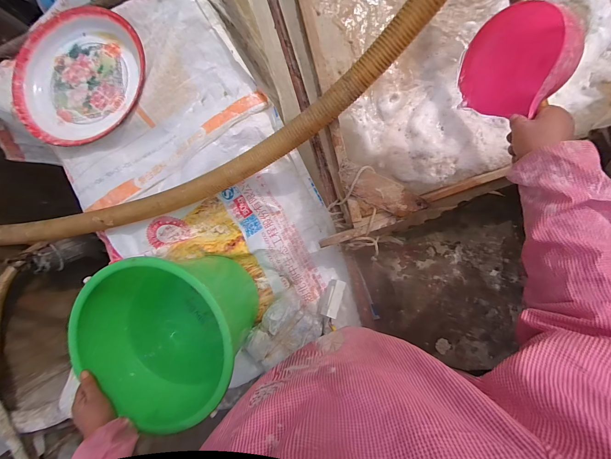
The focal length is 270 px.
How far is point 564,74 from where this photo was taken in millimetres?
385

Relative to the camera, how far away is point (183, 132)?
716mm

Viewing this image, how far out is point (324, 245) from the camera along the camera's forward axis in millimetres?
628

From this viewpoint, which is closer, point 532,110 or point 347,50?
point 532,110

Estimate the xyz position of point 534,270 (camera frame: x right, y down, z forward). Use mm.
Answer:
(290, 51, 345)

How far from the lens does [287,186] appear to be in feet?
2.376

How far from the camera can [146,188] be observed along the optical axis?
2.338ft

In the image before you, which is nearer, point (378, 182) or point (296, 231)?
point (378, 182)

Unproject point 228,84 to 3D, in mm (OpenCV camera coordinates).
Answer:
(-196, -367, 691)

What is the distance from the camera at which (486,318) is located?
63.3cm

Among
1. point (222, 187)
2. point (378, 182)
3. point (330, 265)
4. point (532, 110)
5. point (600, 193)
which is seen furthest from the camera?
point (330, 265)

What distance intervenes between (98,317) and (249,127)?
0.530 meters

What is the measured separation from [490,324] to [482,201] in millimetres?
320

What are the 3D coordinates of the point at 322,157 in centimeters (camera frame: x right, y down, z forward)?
(4.0, -16.8, 63.7)

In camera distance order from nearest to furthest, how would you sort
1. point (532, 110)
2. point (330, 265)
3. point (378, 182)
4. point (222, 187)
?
point (532, 110) → point (378, 182) → point (222, 187) → point (330, 265)

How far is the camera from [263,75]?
3.222 ft

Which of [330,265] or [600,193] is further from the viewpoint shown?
[330,265]

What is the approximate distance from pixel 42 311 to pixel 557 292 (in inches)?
71.76

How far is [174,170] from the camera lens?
0.711 m

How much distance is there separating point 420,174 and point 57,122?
3.193 ft

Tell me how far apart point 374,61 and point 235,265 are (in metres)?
0.552

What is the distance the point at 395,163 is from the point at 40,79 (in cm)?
97.7

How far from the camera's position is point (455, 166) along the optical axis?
2.138 ft
